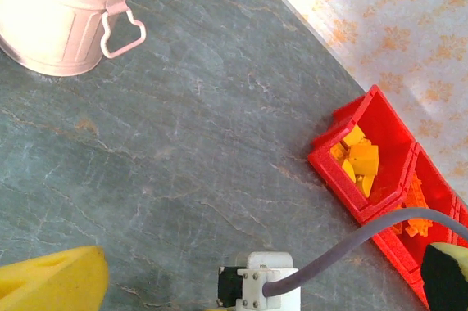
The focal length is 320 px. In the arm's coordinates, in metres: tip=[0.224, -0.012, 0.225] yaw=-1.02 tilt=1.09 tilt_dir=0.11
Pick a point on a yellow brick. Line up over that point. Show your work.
Yellow brick: pixel (363, 157)
Going straight down, the gripper lands at: (87, 292)
Error right in the image ≈ 0.320 m
Error up in the image ≈ 0.185 m
Image right, in the arm's axes = (cos(yaw), sin(yaw)) = (cos(-1.02), sin(-1.02)) = (0.523, -0.852)
Image up, in the arm's axes = (-sin(yaw), cos(yaw)) = (0.852, 0.523)
Move = error right · image right + error up · image up = 0.320 · (0.523, -0.852) + 0.185 · (0.852, 0.523) = (0.325, -0.176) m
Target = tip + move = (0.224, -0.012) + (0.325, -0.176) = (0.549, -0.188) m
Distance to move = √(0.325² + (-0.176)²) = 0.370 m
Lined up to begin with (within 0.02 m)? 0.370 ≥ 0.02, so no
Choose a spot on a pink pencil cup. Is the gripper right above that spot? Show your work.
Pink pencil cup: pixel (57, 24)
Going straight down, the gripper lands at: (87, 292)
Error right in the image ≈ -0.076 m
Error up in the image ≈ 0.177 m
Image right, in the arm's axes = (cos(yaw), sin(yaw)) = (cos(-1.02), sin(-1.02)) = (0.523, -0.852)
Image up, in the arm's axes = (-sin(yaw), cos(yaw)) = (0.852, 0.523)
Move = error right · image right + error up · image up = -0.076 · (0.523, -0.852) + 0.177 · (0.852, 0.523) = (0.111, 0.157) m
Target = tip + move = (0.224, -0.012) + (0.111, 0.157) = (0.335, 0.145) m
Distance to move = √(0.111² + 0.157²) = 0.192 m
Lined up (within 0.02 m)? 0.192 ≥ 0.02, so no
